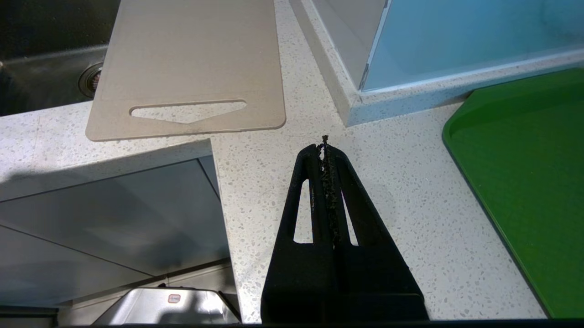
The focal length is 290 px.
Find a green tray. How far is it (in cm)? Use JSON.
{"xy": [513, 131], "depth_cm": 37.2}
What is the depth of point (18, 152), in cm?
33.3
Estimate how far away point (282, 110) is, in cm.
37.1
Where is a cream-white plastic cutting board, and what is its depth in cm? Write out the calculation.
Location: (193, 55)
Edge pixels: (101, 71), (278, 58)
Span in pixels = √((278 - 101)² + (71 - 58)²) = 177 px
Real span ≈ 24.0 cm
Distance from the camera = focal length × real span / span in pixels = 290 × 24.0 / 177 = 39.3 cm
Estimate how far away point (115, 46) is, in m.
0.413
